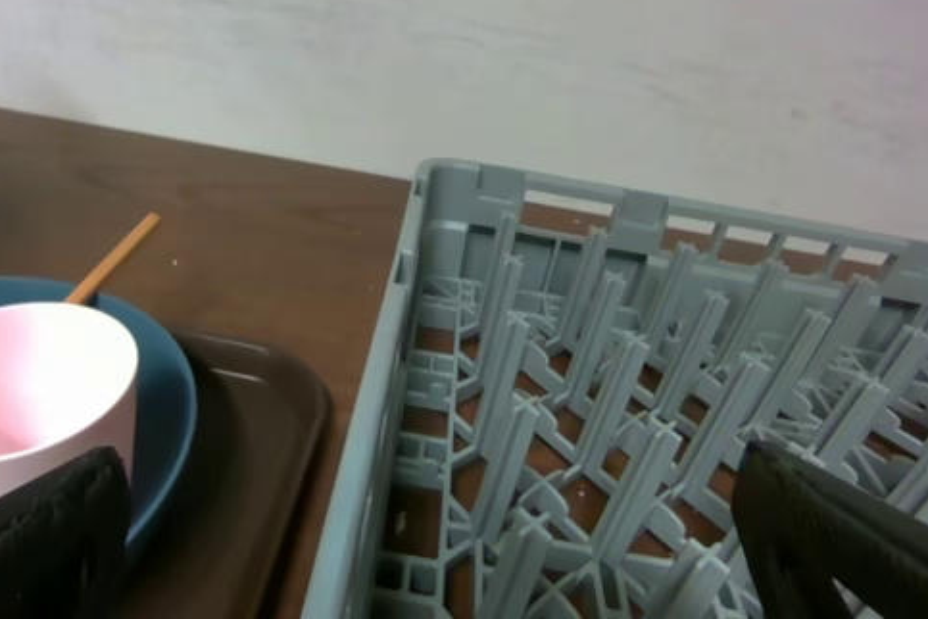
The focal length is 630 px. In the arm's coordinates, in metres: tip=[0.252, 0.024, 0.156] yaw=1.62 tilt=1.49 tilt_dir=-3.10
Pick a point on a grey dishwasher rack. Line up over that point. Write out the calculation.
Grey dishwasher rack: at (675, 370)
Spot straight below the gripper: below the image
Offset right in the image ≈ 0.154 m
Offset up in the image ≈ 0.205 m
Image right, in the arm's axes = (cos(yaw), sin(yaw)) = (cos(1.62), sin(1.62)) = (-0.049, 0.999)
Image up, in the arm's axes = (-sin(yaw), cos(yaw)) = (-0.999, -0.049)
Move = offset right × image right + offset up × image up = 0.154 × (-0.049, 0.999) + 0.205 × (-0.999, -0.049) = (-0.212, 0.144) m
New position = tip + move = (0.252, 0.024) + (-0.212, 0.144) = (0.040, 0.168) m
Length of the move = √((-0.212)² + 0.144²) = 0.256 m
Lined up before moving (within 0.02 m)? 0.256 ≥ 0.02, so no
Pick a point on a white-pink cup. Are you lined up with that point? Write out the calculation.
White-pink cup: at (0, 398)
Spot straight below the gripper: below the image
Offset right in the image ≈ -0.149 m
Offset up in the image ≈ 0.114 m
Image right, in the arm's axes = (cos(yaw), sin(yaw)) = (cos(1.62), sin(1.62)) = (-0.049, 0.999)
Image up, in the arm's axes = (-sin(yaw), cos(yaw)) = (-0.999, -0.049)
Move = offset right × image right + offset up × image up = -0.149 × (-0.049, 0.999) + 0.114 × (-0.999, -0.049) = (-0.107, -0.154) m
New position = tip + move = (0.252, 0.024) + (-0.107, -0.154) = (0.145, -0.130) m
Length of the move = √((-0.107)² + (-0.154)²) = 0.188 m
Lined up (within 0.02 m)? 0.188 ≥ 0.02, so no
